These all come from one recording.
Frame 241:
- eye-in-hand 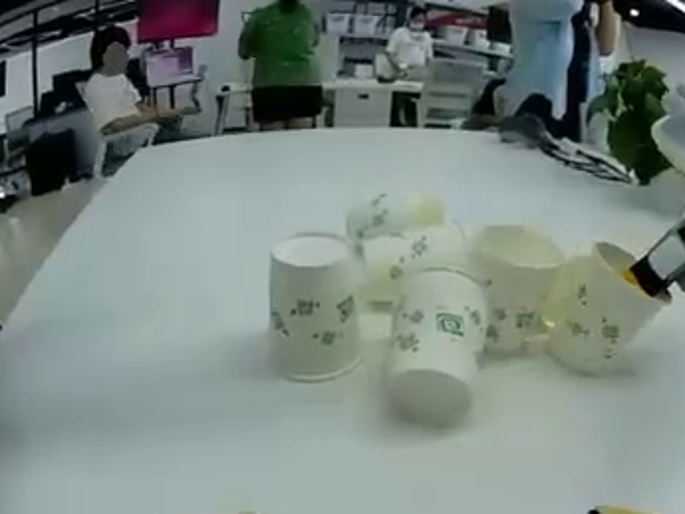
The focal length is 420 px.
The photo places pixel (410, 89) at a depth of two hundred eighty-five centimetres.
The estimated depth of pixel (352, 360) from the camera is twenty-nine centimetres.
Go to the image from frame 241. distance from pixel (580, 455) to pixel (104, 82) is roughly two hundred twenty-two centimetres
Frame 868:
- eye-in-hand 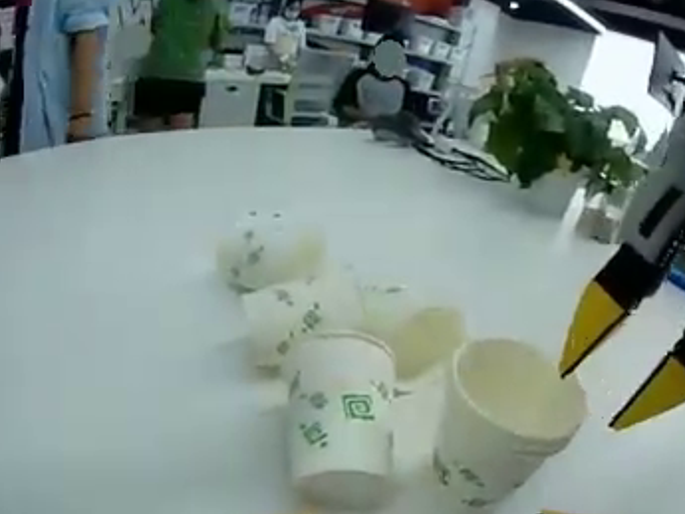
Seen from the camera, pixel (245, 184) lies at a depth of sixty-eight centimetres.
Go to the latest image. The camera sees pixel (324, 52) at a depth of two hundred seventy-four centimetres.
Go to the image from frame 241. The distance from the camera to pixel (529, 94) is one hundred thirty-five centimetres.
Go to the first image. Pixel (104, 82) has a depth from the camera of one hundred sixty-nine centimetres.
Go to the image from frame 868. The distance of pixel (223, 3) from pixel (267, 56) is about one hundred seventy-five centimetres.
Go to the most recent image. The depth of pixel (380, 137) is one hundred twelve centimetres.
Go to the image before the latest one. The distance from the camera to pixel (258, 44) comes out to two hundred twelve centimetres.
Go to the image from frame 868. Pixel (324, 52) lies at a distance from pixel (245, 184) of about two hundred forty-four centimetres.
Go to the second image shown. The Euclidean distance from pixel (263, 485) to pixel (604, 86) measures six hundred seventeen centimetres.
